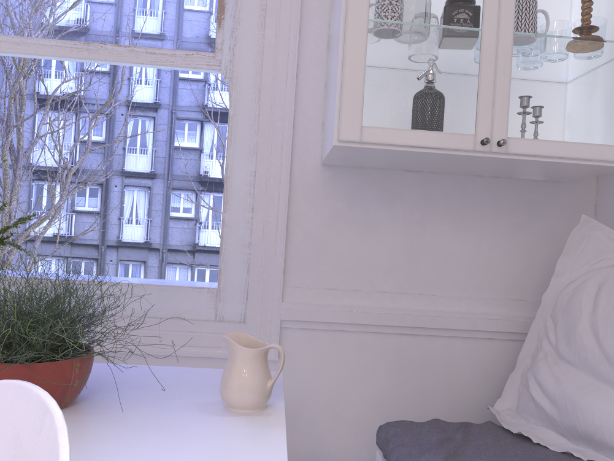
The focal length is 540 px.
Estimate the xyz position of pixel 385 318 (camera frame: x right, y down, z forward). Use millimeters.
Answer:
(257, 289, 1775)

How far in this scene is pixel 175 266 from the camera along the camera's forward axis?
16.6ft

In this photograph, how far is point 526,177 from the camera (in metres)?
1.78

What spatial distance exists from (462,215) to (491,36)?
0.61 meters

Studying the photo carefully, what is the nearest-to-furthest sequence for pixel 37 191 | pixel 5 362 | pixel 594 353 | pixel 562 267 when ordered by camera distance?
pixel 5 362, pixel 594 353, pixel 562 267, pixel 37 191

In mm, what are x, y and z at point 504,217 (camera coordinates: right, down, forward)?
(663, -43, 1824)

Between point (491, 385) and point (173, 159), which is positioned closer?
point (491, 385)

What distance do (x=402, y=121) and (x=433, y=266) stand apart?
59 cm

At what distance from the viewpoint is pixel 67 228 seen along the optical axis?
5.01 metres

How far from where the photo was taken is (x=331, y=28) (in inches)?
67.3

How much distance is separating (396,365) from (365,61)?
3.22 ft

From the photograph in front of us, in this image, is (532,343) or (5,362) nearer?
(5,362)

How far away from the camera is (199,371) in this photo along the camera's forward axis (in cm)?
145

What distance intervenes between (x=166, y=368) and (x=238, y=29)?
111 cm

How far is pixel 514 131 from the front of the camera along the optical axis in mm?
1423

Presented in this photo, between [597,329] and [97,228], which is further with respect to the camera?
[97,228]

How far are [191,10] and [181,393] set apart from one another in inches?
52.4

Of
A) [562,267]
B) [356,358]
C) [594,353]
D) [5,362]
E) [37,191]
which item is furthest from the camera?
[37,191]

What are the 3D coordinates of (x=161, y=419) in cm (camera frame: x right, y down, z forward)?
(-29, 37, 107)

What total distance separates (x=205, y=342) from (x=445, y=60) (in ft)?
3.65

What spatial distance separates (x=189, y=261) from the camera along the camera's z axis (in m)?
5.07

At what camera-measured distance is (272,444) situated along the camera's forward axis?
0.98 meters

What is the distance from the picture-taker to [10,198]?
3.41m
